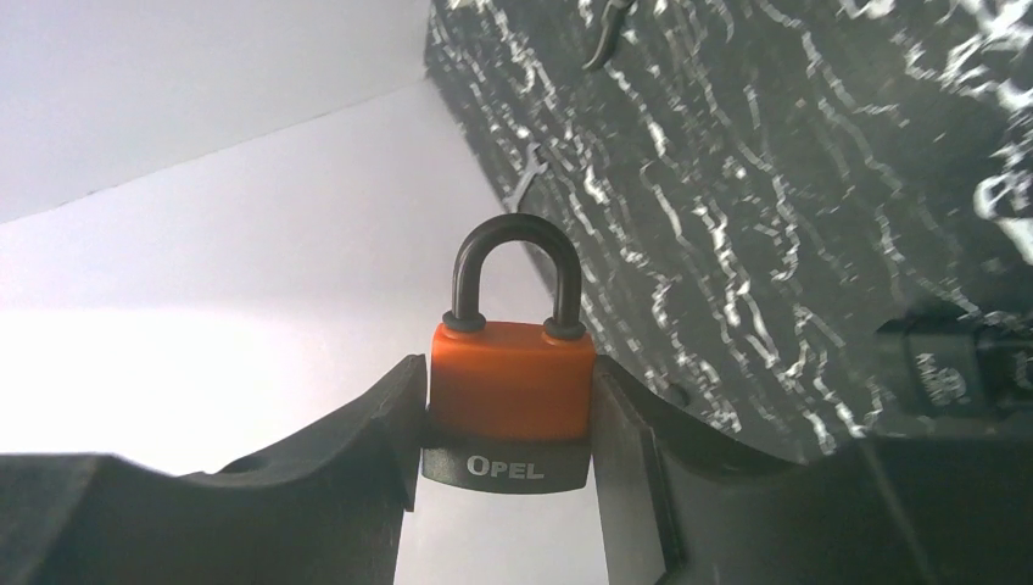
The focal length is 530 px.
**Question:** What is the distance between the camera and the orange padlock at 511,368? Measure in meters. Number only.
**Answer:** 0.13

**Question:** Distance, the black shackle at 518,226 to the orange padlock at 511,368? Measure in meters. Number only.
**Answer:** 0.04

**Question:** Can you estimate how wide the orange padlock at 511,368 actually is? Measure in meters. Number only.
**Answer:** 0.04

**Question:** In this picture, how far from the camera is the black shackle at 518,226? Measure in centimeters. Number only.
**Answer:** 13

